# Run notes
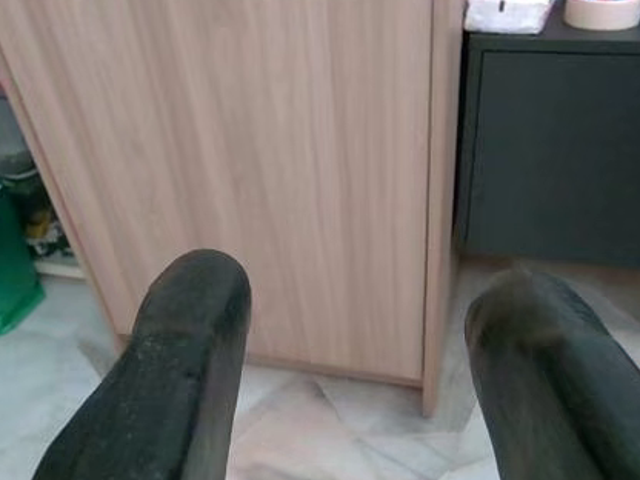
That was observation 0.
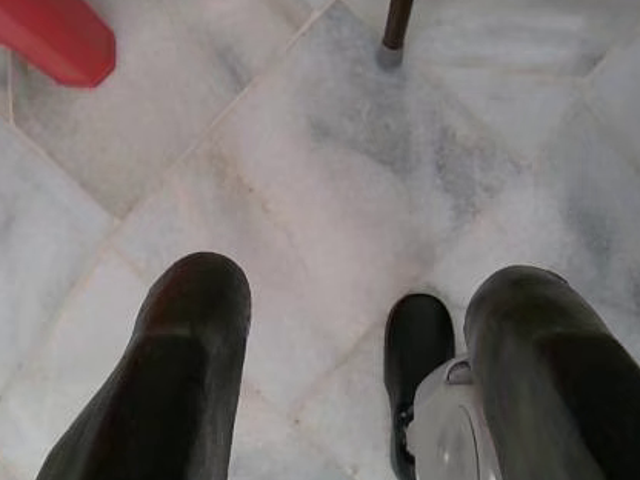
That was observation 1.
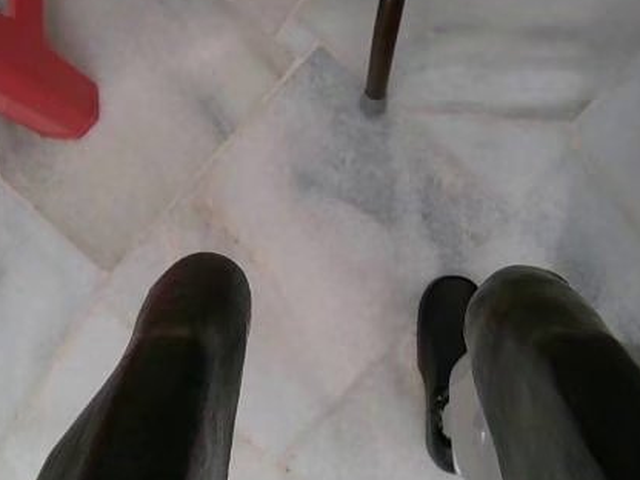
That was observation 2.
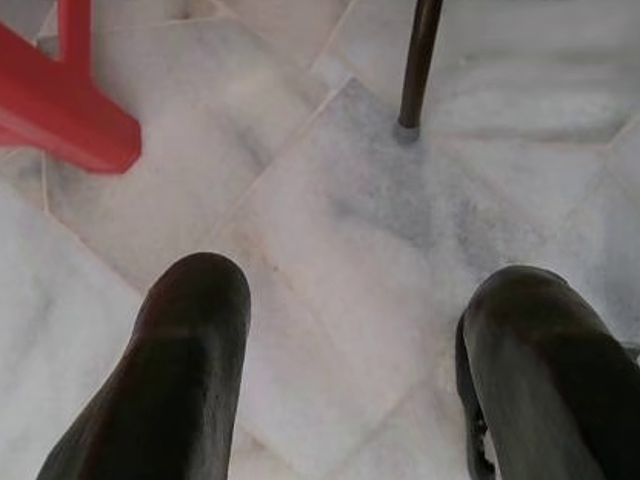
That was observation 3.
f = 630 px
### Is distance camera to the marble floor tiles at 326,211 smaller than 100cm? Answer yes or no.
Yes.

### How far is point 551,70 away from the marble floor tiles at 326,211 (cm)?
Around 27.3cm.

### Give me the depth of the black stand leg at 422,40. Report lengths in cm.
Around 52.4cm.

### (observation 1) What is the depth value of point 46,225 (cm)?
Around 66.0cm.

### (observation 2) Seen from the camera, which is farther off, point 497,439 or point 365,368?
Point 365,368.

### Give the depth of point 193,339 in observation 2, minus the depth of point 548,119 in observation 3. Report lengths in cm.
-55.9cm.

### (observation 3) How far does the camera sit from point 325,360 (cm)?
Around 64.3cm.

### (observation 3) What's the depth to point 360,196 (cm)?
Around 65.4cm.

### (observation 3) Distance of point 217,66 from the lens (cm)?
Around 68.9cm.

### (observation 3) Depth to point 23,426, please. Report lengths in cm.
Around 68.4cm.

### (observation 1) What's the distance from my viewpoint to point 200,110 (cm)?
Around 65.9cm.

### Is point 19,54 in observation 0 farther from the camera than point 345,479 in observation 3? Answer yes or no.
Yes.

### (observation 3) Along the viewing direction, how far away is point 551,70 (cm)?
Around 64.0cm.

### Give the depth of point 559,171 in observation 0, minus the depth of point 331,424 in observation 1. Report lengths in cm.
21.6cm.

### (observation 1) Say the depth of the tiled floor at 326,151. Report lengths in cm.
Around 64.7cm.

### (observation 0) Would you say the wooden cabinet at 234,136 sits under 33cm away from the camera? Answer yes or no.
No.

